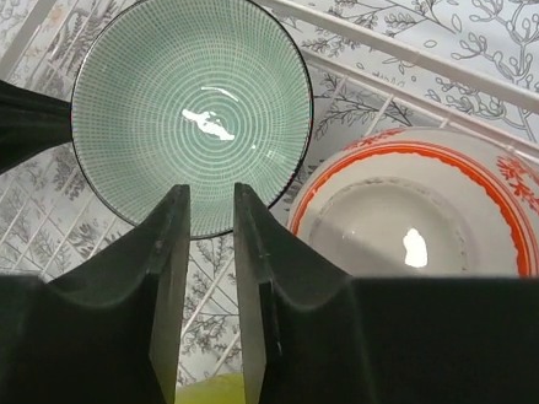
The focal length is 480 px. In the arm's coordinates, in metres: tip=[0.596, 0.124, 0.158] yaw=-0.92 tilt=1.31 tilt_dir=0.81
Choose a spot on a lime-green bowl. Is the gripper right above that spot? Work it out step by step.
Lime-green bowl: pixel (192, 93)
Where the gripper would land: (346, 252)
Offset right in the picture ≈ -0.044 m
Offset up in the picture ≈ 0.070 m
Picture right, in the arm's axes = (cos(yaw), sin(yaw)) = (cos(-0.92), sin(-0.92)) = (0.606, -0.796)
Picture up, in the arm's axes = (-sin(yaw), cos(yaw)) = (0.796, 0.606)
Move = offset right × picture right + offset up × picture up = -0.044 × (0.606, -0.796) + 0.070 × (0.796, 0.606) = (0.029, 0.077) m
New position = tip + move = (0.596, 0.124) + (0.029, 0.077) = (0.625, 0.201) m
Distance to move = √(0.029² + 0.077²) = 0.082 m
Lined up (within 0.02 m)? 0.082 ≥ 0.02, so no
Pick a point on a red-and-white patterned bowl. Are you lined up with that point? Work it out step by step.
Red-and-white patterned bowl: pixel (415, 200)
Where the gripper would land: (346, 252)
Offset right in the picture ≈ 0.055 m
Offset up in the picture ≈ -0.003 m
Picture right, in the arm's axes = (cos(yaw), sin(yaw)) = (cos(-0.92), sin(-0.92)) = (0.606, -0.796)
Picture up, in the arm's axes = (-sin(yaw), cos(yaw)) = (0.796, 0.606)
Move = offset right × picture right + offset up × picture up = 0.055 × (0.606, -0.796) + (-0.003) × (0.796, 0.606) = (0.031, -0.046) m
New position = tip + move = (0.596, 0.124) + (0.031, -0.046) = (0.627, 0.078) m
Distance to move = √(0.031² + (-0.046)²) = 0.055 m
Lined up (within 0.02 m)? 0.055 ≥ 0.02, so no
